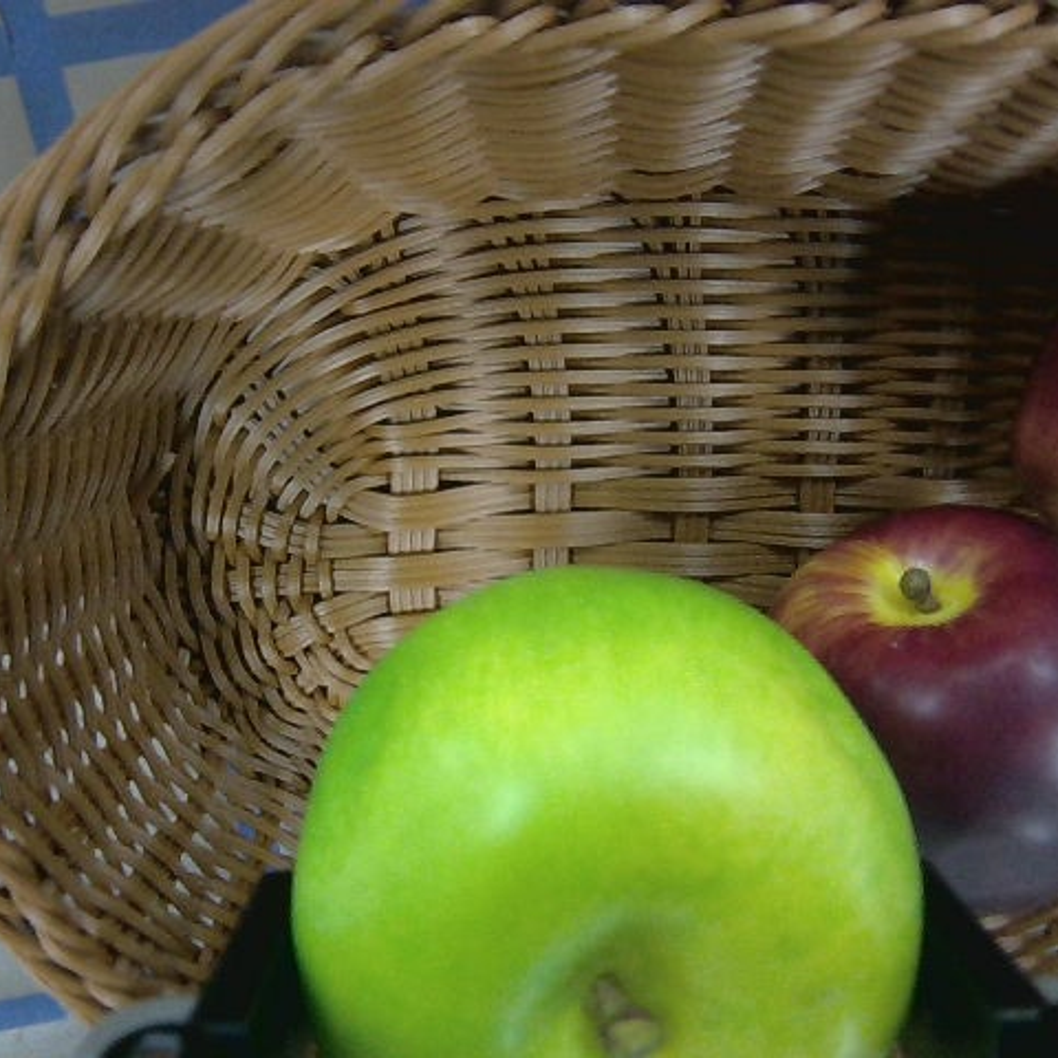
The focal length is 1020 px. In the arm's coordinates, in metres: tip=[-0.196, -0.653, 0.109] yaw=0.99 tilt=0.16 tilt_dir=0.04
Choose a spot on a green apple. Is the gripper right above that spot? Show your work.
Green apple: at (607, 827)
Spot straight below the gripper: (589, 901)
Error right in the picture ≈ -0.001 m
Error up in the picture ≈ 0.028 m
Picture right, in the arm's axes = (cos(yaw), sin(yaw)) = (cos(0.99), sin(0.99)) = (0.549, 0.836)
Picture up, in the arm's axes = (-sin(yaw), cos(yaw)) = (-0.836, 0.549)
Move = error right × picture right + error up × picture up = -0.001 × (0.549, 0.836) + 0.028 × (-0.836, 0.549) = (-0.024, 0.015) m
New position = tip + move = (-0.196, -0.653) + (-0.024, 0.015) = (-0.220, -0.638) m
Length of the move = √((-0.024)² + 0.015²) = 0.028 m
Lined up (within 0.02 m)? 0.028 ≥ 0.02, so no
